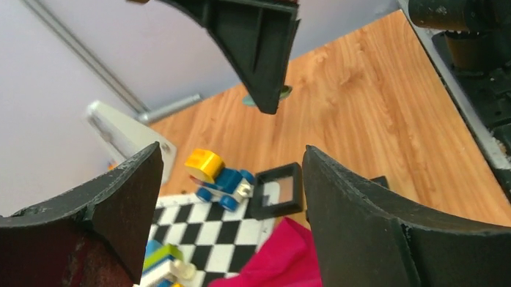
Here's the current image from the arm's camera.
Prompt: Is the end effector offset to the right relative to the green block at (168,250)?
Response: Yes

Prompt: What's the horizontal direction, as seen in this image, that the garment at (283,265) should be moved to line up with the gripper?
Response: Left

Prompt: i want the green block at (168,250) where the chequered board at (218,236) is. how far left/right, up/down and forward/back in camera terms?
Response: 6.9 centimeters to the right, then 1.7 centimeters up, then 0.8 centimeters forward

